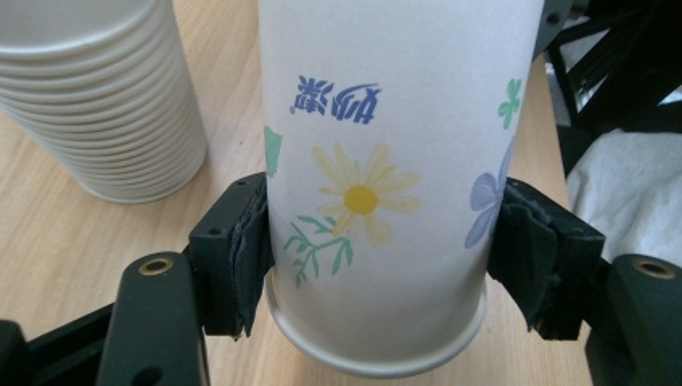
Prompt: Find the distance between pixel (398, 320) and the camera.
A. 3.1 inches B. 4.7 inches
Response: A

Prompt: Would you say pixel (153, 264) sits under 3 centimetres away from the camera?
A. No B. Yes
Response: A

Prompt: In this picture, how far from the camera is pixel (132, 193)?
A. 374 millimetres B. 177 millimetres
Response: B

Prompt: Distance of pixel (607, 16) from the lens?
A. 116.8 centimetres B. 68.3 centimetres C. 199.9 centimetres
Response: A

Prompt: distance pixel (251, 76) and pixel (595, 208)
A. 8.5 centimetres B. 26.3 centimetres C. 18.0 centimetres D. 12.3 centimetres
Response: B

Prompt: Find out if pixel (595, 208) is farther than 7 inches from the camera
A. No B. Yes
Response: B

